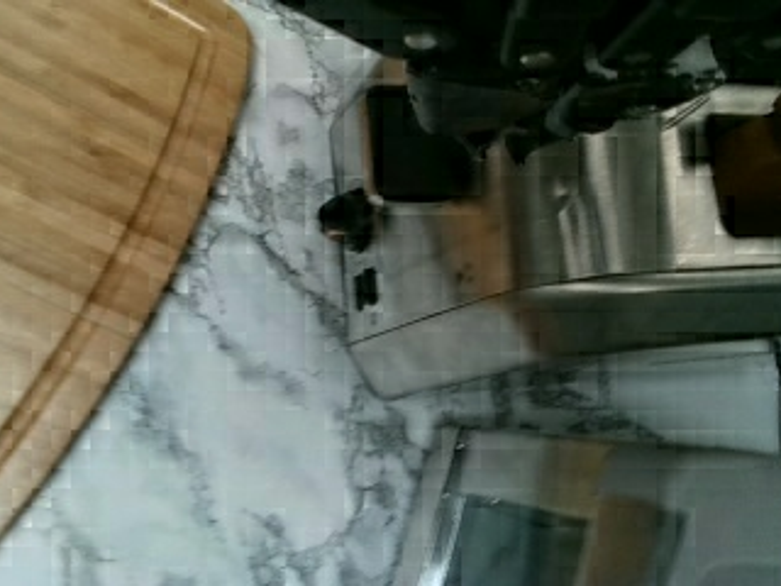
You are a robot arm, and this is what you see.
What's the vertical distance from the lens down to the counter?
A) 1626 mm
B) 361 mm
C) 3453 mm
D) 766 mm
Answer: B
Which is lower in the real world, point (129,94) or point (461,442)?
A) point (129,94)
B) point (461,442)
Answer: A
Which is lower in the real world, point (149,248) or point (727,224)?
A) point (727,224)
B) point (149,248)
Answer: B
